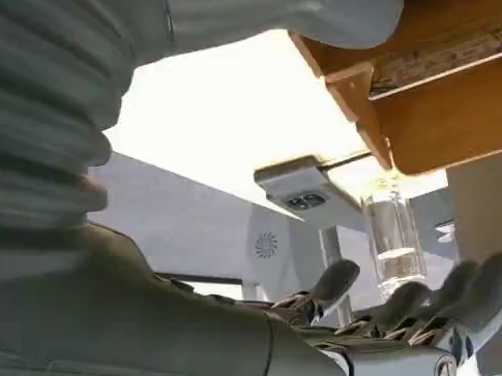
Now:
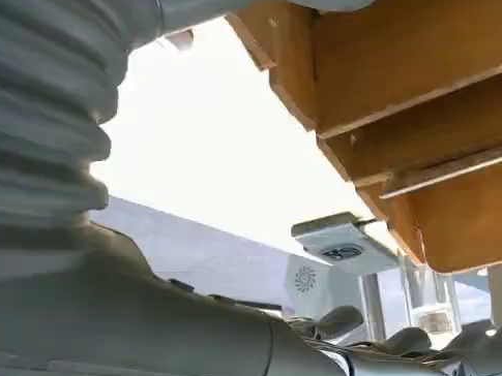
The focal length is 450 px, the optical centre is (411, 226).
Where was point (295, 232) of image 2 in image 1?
[258, 178]
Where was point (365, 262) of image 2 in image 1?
[329, 211]
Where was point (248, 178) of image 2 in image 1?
[209, 115]
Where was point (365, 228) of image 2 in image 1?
[329, 174]
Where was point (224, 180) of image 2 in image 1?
[183, 117]
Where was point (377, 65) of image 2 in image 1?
out of view
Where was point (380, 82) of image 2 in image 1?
out of view
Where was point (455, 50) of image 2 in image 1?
out of view
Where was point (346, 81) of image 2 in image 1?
out of view
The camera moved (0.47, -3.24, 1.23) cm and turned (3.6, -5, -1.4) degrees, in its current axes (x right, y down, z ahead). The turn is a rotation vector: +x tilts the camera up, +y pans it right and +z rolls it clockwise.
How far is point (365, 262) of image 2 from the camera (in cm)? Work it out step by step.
In image 1: (329, 211)
Lens distortion: small
Corrected for the turn = (329, 211) rotated by (-3.6, 5, 1.4) degrees = (369, 238)
Shift in y = 238 - 262 = -24 px
Pixels from centre = 238 - 226 = 12 px
Depth = (focal length · move down - pixels from centre · move ahead) / shift = (450 · (-3.24) - 12 · 1.23) / (-24) = (-1458 - 14.76) / (-24) = -1472.76 / (-24) = 61.4 cm
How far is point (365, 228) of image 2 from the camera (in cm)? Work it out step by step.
In image 1: (329, 174)
Lens distortion: small
Corrected for the turn = (329, 174) rotated by (-3.6, 5, 1.4) degrees = (370, 201)
Shift in y = 201 - 228 = -27 px
Pixels from centre = 201 - 226 = -25 px
Depth = (focal length · move down - pixels from centre · move ahead) / shift = (450 · (-3.24) - (-25) · 1.23) / (-27) = (-1458 - (-30.75)) / (-27) = -1427.25 / (-27) = 52.9 cm
